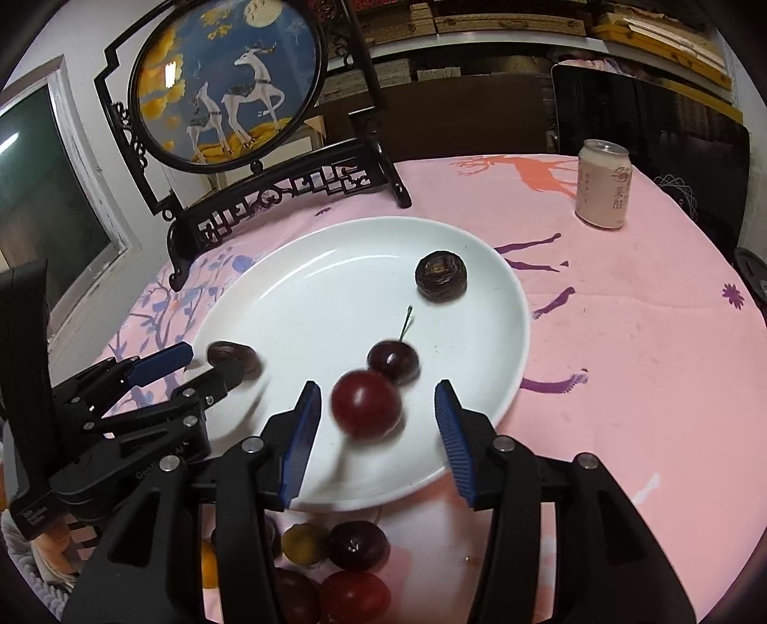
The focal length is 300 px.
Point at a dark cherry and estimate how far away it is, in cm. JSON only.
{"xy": [393, 363], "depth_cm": 16.7}
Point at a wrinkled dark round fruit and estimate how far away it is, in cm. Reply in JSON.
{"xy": [441, 276], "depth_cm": 21.2}
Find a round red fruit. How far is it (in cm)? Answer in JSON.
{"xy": [367, 408], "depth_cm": 13.7}
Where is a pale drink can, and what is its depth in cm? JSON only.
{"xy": [604, 185], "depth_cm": 21.3}
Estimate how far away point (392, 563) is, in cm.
11.0
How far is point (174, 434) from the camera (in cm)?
9.0
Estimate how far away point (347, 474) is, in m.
0.144
